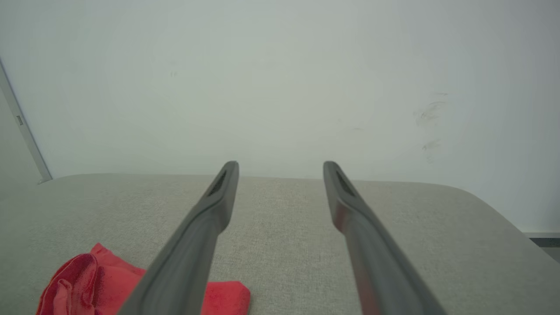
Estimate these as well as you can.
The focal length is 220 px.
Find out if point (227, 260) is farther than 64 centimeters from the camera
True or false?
false

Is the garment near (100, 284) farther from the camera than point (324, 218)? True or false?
false

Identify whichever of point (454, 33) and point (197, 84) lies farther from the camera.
point (197, 84)

